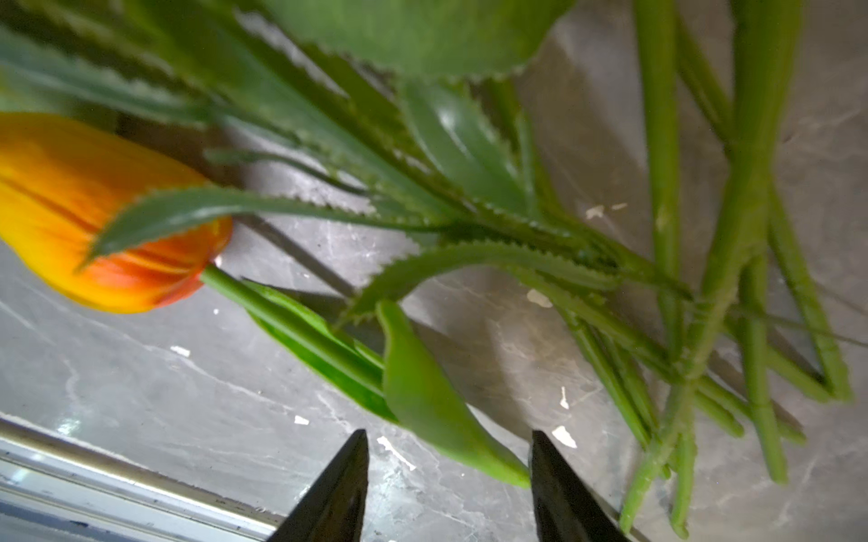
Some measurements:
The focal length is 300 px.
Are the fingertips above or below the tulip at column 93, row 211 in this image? below
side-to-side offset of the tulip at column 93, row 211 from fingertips 2.5 in left
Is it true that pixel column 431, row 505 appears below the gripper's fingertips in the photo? yes
